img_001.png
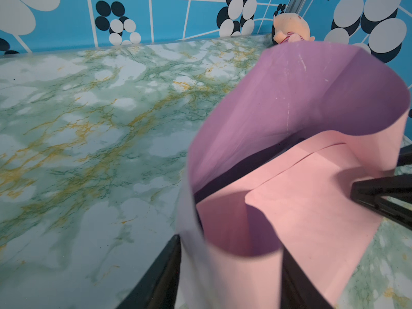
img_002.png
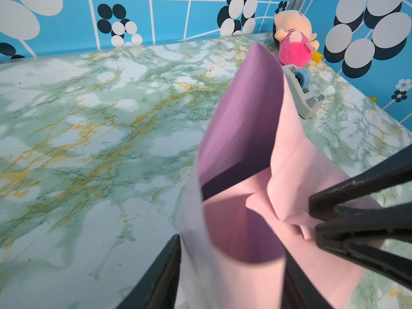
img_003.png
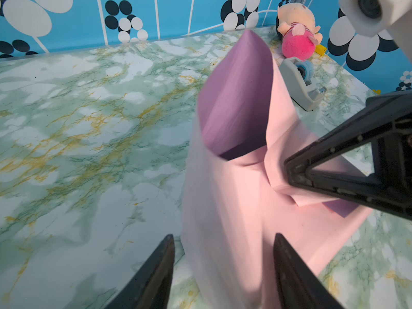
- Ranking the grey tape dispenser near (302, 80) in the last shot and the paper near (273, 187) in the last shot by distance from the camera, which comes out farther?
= grey tape dispenser
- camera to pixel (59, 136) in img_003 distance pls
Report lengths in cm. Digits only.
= 25.7
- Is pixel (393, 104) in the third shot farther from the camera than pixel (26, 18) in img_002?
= Nope.
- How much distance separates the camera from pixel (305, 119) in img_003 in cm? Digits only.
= 34.2
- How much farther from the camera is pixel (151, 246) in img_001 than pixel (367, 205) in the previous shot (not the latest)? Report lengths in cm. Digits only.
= 10.7
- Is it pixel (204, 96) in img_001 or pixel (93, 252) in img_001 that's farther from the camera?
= pixel (204, 96) in img_001
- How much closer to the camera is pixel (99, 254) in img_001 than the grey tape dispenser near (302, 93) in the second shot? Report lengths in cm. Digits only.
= 14.7
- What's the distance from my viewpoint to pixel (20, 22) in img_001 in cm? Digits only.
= 30.4
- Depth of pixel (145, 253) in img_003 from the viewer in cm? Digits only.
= 20.4
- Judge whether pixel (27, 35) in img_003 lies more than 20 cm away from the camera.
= Yep.
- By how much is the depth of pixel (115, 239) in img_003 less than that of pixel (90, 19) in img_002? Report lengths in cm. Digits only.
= 13.4
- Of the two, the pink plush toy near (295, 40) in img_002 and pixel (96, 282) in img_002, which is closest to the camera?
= pixel (96, 282) in img_002
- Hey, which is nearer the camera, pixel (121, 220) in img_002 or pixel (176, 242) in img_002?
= pixel (176, 242) in img_002
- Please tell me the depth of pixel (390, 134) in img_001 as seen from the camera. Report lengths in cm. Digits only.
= 8.6
